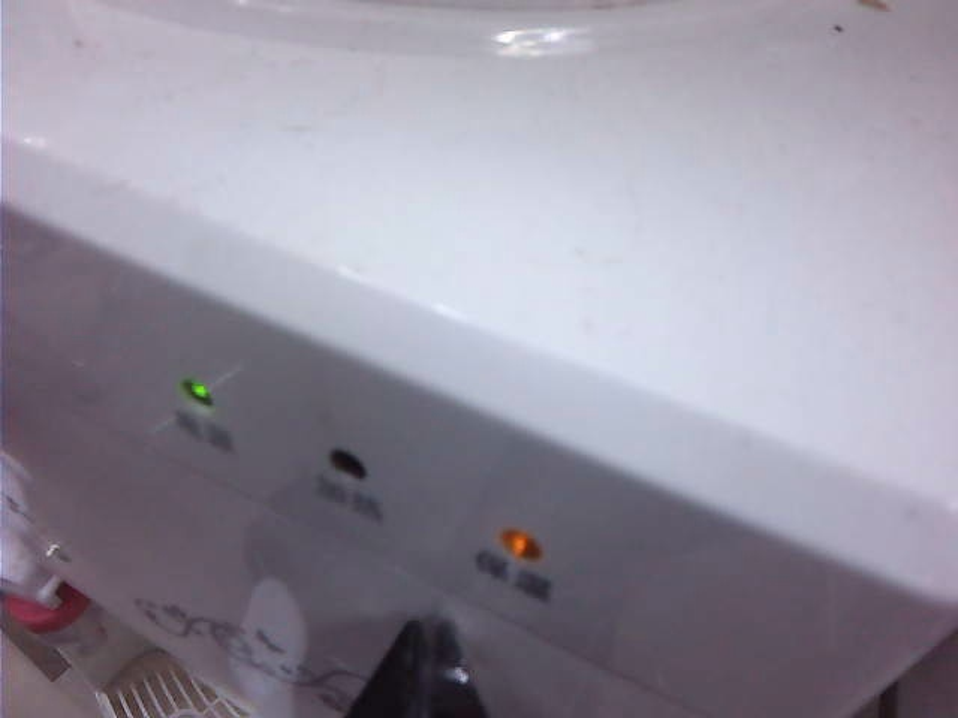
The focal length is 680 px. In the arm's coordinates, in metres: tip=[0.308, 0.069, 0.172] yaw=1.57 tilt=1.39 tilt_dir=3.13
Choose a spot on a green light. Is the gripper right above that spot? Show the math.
Green light: at (198, 389)
Going straight down, the gripper lands at: (423, 621)
Error right in the picture ≈ -0.031 m
Error up in the picture ≈ 0.018 m
Picture right, in the arm's axes = (cos(yaw), sin(yaw)) = (cos(1.57), sin(1.57)) = (0.001, 1.000)
Picture up, in the arm's axes = (-sin(yaw), cos(yaw)) = (-1.000, 0.001)
Move = error right · picture right + error up · picture up = -0.031 · (0.001, 1.000) + 0.018 · (-1.000, 0.001) = (-0.018, -0.031) m
Target = tip + move = (0.308, 0.069) + (-0.018, -0.031) = (0.290, 0.038) m
Length of the move = √((-0.018)² + (-0.031)²) = 0.036 m
Lined up (within 0.02 m)? 0.036 ≥ 0.02, so no
